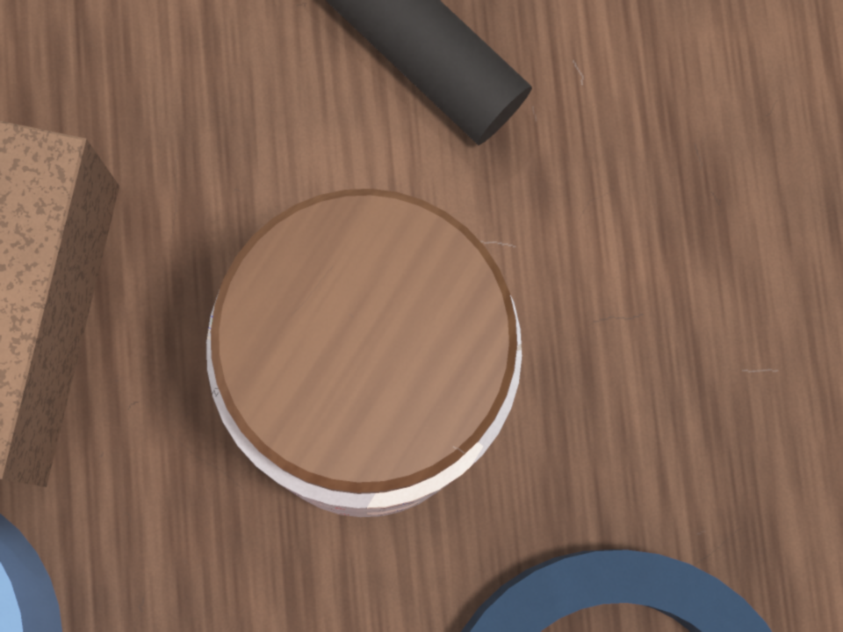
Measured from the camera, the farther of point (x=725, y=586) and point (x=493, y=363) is point (x=725, y=586).
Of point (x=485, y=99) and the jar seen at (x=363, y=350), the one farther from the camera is point (x=485, y=99).
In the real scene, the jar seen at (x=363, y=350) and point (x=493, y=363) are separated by 2.7cm, point to point.
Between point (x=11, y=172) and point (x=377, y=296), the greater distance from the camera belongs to point (x=11, y=172).
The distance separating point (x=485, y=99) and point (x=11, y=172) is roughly 14.1cm.
